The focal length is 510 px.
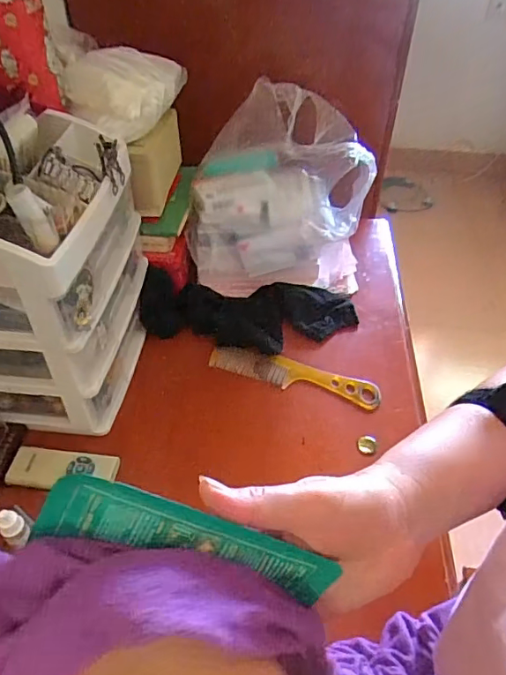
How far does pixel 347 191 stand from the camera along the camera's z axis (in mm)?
593

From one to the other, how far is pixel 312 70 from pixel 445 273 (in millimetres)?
1526

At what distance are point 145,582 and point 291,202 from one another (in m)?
0.557

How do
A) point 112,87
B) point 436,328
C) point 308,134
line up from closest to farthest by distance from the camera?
point 112,87 → point 308,134 → point 436,328

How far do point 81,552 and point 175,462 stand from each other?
329 mm

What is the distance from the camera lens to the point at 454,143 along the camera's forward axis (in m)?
2.415

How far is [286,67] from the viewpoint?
77.9cm

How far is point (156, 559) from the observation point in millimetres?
224

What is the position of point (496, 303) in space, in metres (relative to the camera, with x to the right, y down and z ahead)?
(0.978, -0.138, 2.051)

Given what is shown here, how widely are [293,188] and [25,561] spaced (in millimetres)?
571

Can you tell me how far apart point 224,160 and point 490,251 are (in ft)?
5.793

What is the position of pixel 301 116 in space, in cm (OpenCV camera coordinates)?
(6.3, -29.1, 67.3)

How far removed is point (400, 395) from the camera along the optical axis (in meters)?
0.592

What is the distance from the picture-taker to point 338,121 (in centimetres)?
70.6

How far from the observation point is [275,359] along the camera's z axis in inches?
25.10

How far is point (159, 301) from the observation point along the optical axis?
675 mm

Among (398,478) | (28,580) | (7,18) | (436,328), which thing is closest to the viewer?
(28,580)

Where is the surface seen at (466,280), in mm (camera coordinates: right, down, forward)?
(890, -239, 2128)

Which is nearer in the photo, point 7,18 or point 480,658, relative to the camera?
point 480,658

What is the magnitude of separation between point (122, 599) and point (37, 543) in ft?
0.160

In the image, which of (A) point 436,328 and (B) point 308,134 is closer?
(B) point 308,134

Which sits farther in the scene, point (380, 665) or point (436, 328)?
point (436, 328)

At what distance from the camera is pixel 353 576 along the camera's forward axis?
0.862ft
